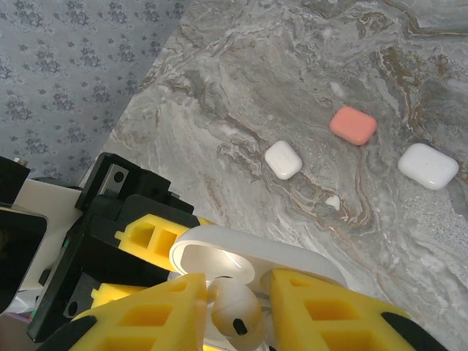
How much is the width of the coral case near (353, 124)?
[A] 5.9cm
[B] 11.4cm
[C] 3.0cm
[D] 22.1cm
A
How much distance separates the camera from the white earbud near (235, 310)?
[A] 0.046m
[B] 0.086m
B
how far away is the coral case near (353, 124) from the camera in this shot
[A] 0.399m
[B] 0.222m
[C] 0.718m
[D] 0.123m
A
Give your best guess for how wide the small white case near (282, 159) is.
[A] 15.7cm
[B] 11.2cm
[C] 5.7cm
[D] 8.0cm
C
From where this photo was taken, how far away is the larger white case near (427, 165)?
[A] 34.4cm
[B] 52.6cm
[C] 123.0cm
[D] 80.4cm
A
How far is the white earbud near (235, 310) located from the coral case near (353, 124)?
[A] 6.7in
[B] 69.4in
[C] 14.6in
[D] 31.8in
C
